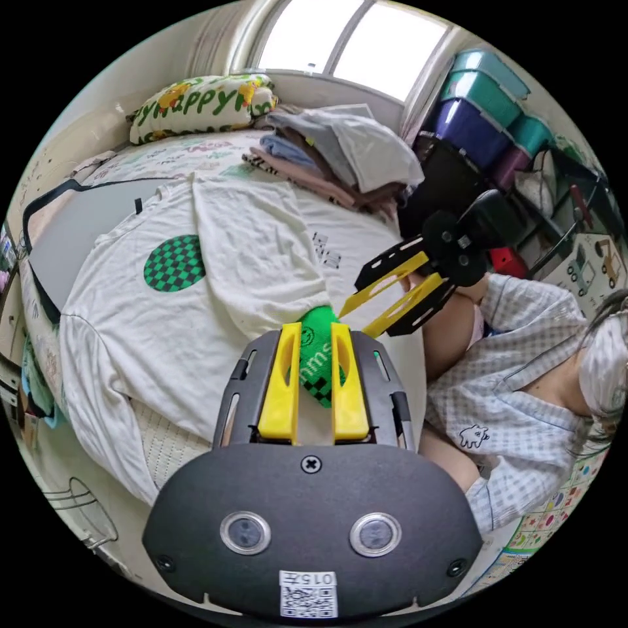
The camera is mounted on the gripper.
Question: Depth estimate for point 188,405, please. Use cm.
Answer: 13.9 cm.

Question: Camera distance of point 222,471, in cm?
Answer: 4.1 cm.

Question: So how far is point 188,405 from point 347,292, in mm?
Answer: 232 mm.

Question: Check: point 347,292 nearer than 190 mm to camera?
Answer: No.

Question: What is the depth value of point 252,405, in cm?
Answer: 6.9 cm.

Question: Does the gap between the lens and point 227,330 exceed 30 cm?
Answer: No.

